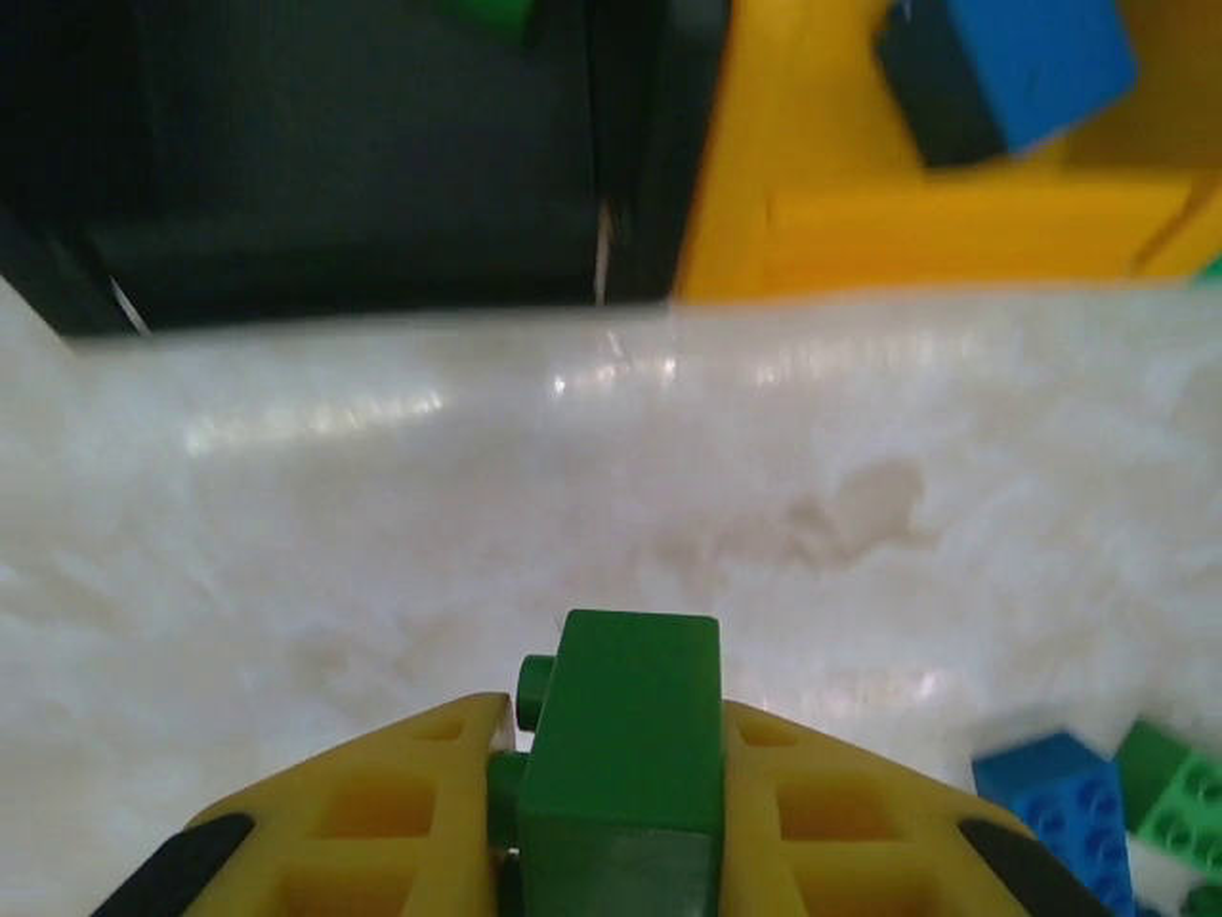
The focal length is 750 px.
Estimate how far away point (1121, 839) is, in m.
0.21
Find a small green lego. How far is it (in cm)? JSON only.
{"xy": [617, 820], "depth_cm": 6.7}
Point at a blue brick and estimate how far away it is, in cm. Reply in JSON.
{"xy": [990, 77], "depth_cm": 15.4}
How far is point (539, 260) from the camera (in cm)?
14.4
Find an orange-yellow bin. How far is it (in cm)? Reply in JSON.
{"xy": [816, 199], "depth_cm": 14.1}
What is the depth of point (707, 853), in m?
0.06
